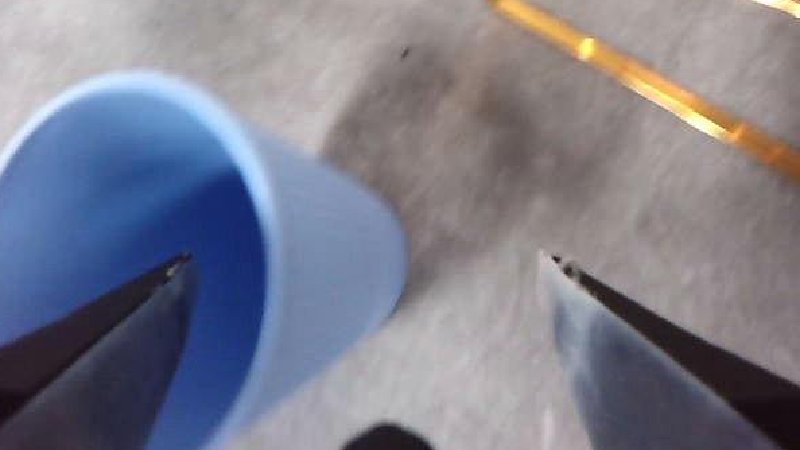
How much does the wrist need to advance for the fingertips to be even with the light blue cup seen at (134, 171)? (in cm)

I'd say 4.6 cm.

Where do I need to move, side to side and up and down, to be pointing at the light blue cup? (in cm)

The offset is 6.6 cm to the left and 0.9 cm up.

